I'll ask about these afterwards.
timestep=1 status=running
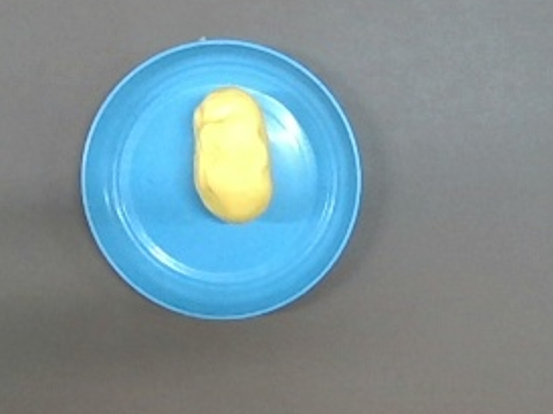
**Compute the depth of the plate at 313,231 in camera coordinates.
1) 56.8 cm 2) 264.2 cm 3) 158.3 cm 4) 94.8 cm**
1)

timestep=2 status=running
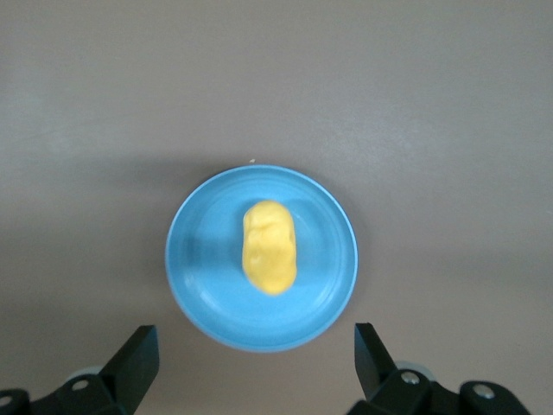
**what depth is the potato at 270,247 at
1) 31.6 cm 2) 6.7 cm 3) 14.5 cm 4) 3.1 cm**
1)

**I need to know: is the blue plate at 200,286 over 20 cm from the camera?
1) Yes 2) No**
1)

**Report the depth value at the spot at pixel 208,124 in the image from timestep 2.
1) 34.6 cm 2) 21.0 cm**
1)

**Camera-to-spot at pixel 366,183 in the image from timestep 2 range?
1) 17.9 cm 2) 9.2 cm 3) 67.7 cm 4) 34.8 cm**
4)

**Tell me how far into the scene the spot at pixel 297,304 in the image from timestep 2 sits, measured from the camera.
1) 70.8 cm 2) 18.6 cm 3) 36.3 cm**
3)

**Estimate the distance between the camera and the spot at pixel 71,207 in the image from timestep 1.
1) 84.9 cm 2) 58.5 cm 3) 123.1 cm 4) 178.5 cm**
2)

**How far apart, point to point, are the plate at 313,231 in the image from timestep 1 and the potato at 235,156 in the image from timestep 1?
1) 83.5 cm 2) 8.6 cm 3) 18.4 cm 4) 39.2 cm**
2)

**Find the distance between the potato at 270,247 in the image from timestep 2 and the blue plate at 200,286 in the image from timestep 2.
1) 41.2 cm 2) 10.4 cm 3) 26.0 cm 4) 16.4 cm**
2)

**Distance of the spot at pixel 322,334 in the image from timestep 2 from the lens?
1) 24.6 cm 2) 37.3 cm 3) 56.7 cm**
2)

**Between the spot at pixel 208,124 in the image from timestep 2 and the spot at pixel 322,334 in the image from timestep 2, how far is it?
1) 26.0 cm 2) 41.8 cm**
1)

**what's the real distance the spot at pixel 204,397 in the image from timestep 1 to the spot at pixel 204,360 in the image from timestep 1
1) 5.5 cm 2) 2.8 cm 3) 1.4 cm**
2)

